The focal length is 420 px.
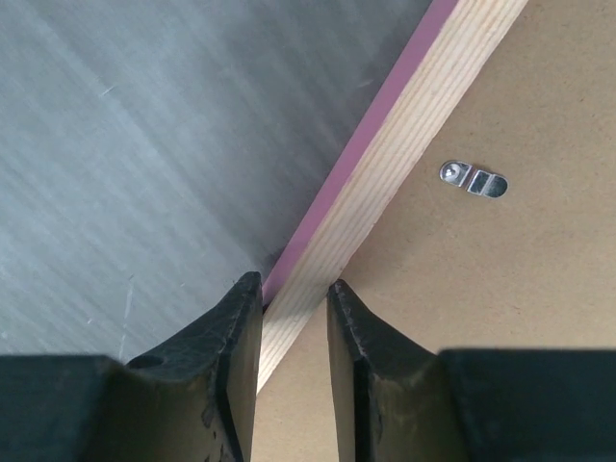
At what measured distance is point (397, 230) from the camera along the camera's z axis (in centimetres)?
14.5

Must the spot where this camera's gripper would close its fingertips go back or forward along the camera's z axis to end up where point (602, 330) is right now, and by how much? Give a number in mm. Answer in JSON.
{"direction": "forward", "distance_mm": 24}

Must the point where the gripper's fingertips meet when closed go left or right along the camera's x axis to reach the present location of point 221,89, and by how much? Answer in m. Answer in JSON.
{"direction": "left", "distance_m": 0.021}

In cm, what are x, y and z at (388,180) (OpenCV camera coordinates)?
(2.4, -1.5, 12.5)

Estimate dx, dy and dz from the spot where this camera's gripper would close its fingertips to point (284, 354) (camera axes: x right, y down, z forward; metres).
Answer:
(-0.004, 0.026, 0.005)

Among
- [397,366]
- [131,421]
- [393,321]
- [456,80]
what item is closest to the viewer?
[131,421]

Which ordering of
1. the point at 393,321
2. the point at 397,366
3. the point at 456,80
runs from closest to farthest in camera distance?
1. the point at 397,366
2. the point at 456,80
3. the point at 393,321

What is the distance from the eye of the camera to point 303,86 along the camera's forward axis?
12.6cm

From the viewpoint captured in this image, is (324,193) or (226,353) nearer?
(226,353)

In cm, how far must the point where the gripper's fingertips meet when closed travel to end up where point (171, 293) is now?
4.9

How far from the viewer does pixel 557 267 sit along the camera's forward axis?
0.155 meters

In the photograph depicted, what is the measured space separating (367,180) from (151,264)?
0.085 m

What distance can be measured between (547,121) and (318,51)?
7.4cm

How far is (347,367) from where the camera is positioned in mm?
79

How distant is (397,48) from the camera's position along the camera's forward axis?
0.402ft

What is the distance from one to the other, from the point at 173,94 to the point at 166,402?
10.2cm

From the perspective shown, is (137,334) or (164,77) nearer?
(164,77)

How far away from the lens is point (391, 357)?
77 millimetres

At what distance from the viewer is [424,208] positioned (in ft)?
0.464

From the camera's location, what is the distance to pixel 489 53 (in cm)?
11.5

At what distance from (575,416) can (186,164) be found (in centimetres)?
12.6

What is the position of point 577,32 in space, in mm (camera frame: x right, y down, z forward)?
(76, -56, 118)

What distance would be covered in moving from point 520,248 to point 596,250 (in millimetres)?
29

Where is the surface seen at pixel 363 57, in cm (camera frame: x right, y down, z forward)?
(1.6, -5.1, 12.3)

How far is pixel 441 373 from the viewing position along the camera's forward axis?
0.120 ft

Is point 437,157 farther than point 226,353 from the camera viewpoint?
Yes

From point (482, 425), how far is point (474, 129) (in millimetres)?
115
